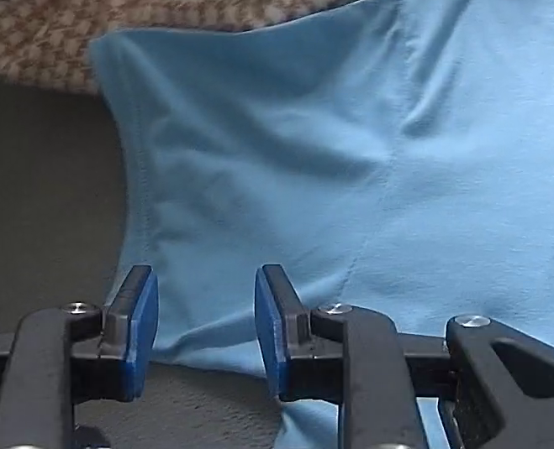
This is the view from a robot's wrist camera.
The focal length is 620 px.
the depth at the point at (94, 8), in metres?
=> 0.344 m
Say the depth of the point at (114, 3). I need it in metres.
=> 0.329 m
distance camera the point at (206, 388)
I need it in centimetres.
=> 26.9 cm
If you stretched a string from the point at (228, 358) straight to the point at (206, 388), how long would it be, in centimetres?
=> 1.8 cm
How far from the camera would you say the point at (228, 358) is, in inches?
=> 10.4 in
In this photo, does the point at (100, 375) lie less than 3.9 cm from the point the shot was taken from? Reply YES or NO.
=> NO
